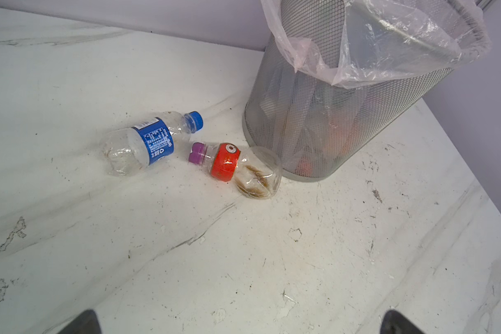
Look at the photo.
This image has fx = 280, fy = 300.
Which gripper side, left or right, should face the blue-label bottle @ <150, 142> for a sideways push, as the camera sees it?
Left

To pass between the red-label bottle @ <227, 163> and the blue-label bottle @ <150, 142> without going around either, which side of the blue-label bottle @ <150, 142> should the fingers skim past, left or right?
Right

